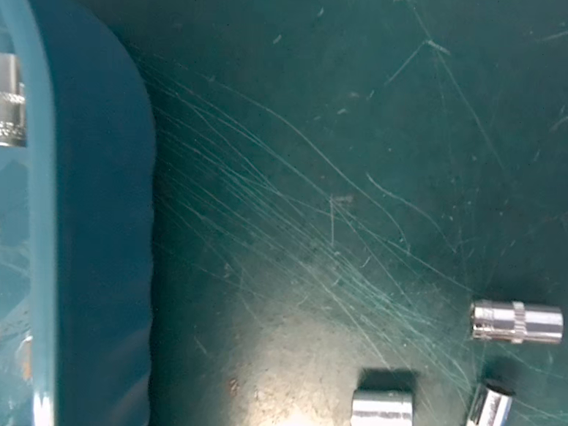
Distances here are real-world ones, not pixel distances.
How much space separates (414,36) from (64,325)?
0.118 metres

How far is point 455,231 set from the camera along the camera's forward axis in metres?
0.148

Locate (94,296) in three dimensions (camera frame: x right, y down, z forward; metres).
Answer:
(-0.042, 0.018, 0.118)

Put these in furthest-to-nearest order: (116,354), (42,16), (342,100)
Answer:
(342,100)
(116,354)
(42,16)

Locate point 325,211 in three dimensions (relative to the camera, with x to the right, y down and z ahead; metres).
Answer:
(0.014, 0.000, 0.158)

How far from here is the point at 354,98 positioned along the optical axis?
0.510ft

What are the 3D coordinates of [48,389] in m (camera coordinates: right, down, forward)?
(-0.047, 0.034, 0.103)

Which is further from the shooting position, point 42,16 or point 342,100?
point 342,100

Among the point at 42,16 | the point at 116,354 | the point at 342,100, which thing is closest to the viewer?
the point at 42,16

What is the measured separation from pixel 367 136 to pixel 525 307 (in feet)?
0.224

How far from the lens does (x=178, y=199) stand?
0.169 metres

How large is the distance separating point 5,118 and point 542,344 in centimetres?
17.9

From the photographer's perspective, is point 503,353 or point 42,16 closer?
point 42,16

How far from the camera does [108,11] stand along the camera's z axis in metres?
0.173

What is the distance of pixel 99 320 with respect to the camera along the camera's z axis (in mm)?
122

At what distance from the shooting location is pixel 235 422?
16.6 centimetres

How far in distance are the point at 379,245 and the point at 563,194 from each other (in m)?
0.058

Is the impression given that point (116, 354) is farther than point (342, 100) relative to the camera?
No

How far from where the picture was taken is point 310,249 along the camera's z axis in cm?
15.9

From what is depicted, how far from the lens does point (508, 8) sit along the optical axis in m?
0.145

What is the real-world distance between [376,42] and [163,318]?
10.7cm

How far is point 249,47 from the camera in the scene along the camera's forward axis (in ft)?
0.534

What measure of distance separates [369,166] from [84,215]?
0.081 m
